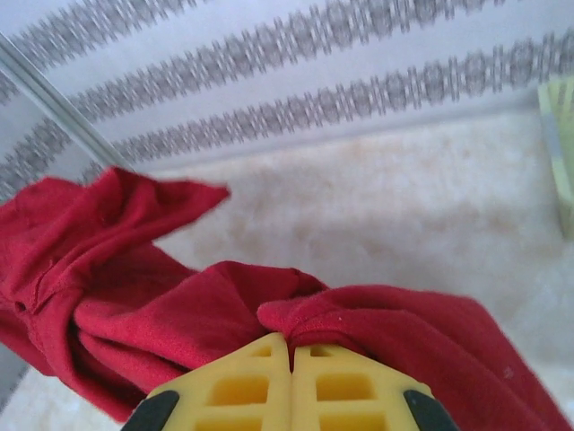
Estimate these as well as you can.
### Order the spot at pixel <277, 183> and the spot at pixel <364, 253> by distance to the camera: which is closest?
The spot at pixel <364, 253>

### how far apart the spot at pixel <277, 183> and the spot at pixel <364, 253>
About 9.7 inches

### How far into the scene is the spot at pixel <547, 316>, counting from the camera?
About 14.4 inches

### Can you tell if the spot at pixel <432, 253> is more than 30 inches away from the camera?
No

### From the camera's viewpoint, is the spot at pixel <240, 199> closer in than the spot at pixel <550, 188>?
No

### Need depth of the spot at pixel <57, 408> from the camera.
About 21.6 inches

